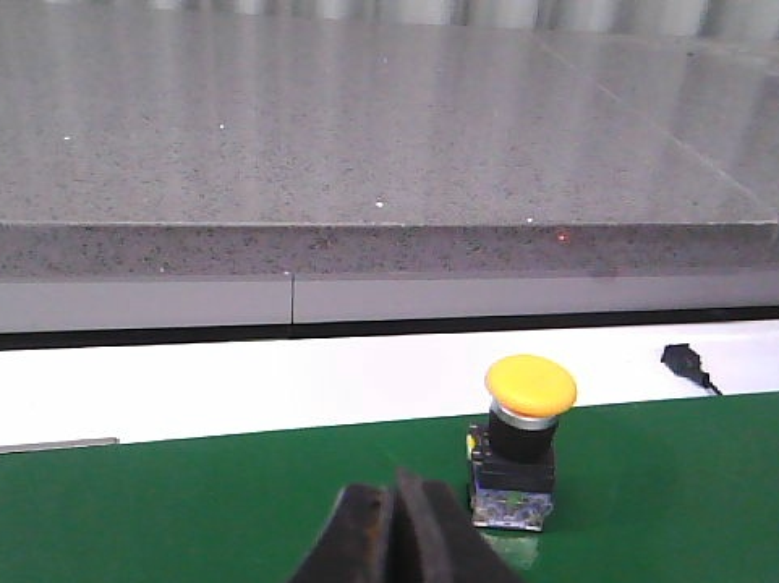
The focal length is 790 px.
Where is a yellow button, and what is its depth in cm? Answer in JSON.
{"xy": [535, 387], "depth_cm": 32.0}
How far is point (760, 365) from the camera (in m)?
0.616
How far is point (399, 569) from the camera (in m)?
0.112
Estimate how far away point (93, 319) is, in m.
0.564
